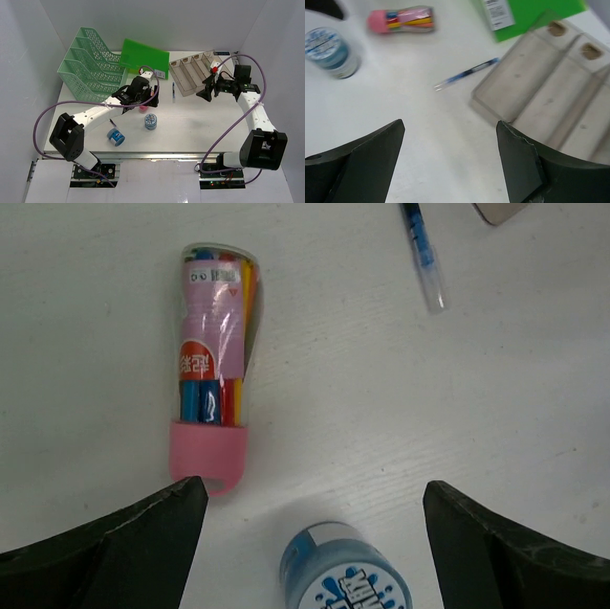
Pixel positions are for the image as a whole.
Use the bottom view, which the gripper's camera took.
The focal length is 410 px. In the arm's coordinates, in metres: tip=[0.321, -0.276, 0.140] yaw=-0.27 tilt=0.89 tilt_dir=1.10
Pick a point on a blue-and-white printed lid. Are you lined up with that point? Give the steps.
Blue-and-white printed lid: pixel (347, 602)
Where the gripper would land if lowered vertically: (277, 465)
Offset right in the picture: about 0.028 m
Offset up in the picture: about -0.066 m
Picture right, in the arm's axes = (cos(yaw), sin(yaw)) = (cos(-0.27), sin(-0.27)) = (0.964, -0.267)
Picture up, in the arm's axes = (-sin(yaw), cos(yaw)) = (0.267, 0.964)
Move = offset right * picture right + offset up * picture up = 0.028 * (0.964, -0.267) + (-0.066) * (0.267, 0.964) = (0.009, -0.071) m
Target = tip + move = (0.321, -0.276) + (0.009, -0.071) = (0.330, -0.347) m
Length of the move = sqrt(0.009^2 + (-0.071)^2) = 0.072 m
Lined up (within 0.02 m)? 0.072 >= 0.02, so no
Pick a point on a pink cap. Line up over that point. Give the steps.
Pink cap: pixel (208, 453)
Where the gripper would land if lowered vertically: (277, 465)
Offset right in the picture: about -0.041 m
Offset up in the picture: about 0.009 m
Picture right, in the arm's axes = (cos(yaw), sin(yaw)) = (cos(-0.27), sin(-0.27)) = (0.964, -0.267)
Picture up, in the arm's axes = (-sin(yaw), cos(yaw)) = (0.267, 0.964)
Move = offset right * picture right + offset up * picture up = -0.041 * (0.964, -0.267) + 0.009 * (0.267, 0.964) = (-0.037, 0.020) m
Target = tip + move = (0.321, -0.276) + (-0.037, 0.020) = (0.284, -0.256) m
Length of the move = sqrt((-0.037)^2 + 0.020^2) = 0.042 m
Lined up before the move (within 0.02 m)? 0.042 >= 0.02, so no
